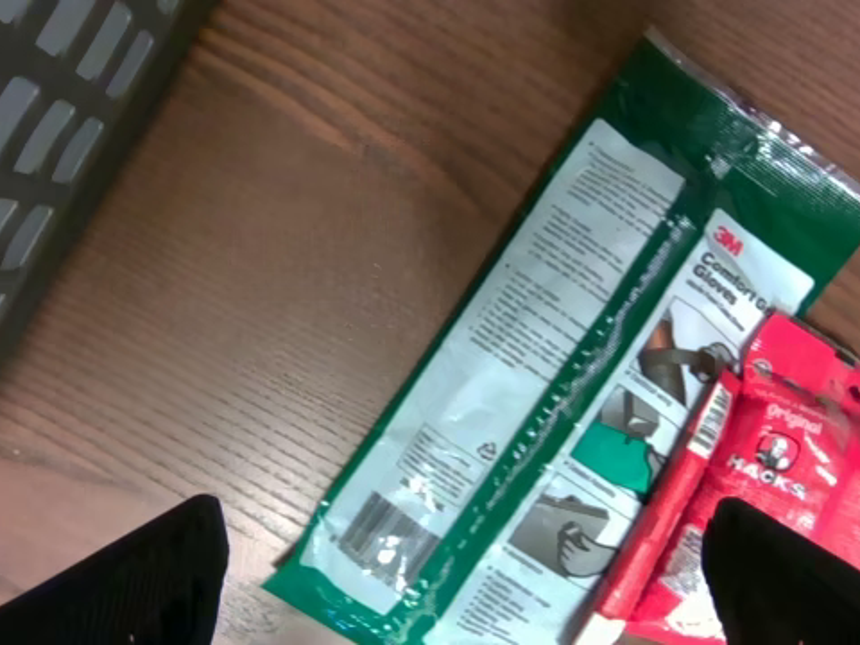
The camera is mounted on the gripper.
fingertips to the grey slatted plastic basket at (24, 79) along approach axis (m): 0.10
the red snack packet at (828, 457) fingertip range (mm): 220
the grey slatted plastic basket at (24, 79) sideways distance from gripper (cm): left 12
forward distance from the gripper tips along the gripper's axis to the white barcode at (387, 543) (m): 0.12
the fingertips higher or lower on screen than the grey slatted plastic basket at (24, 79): lower
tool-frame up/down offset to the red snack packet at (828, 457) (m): down 0.09
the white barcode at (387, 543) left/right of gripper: left
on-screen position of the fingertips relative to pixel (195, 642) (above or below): above
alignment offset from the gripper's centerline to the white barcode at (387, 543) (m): left 0.03, down 0.13
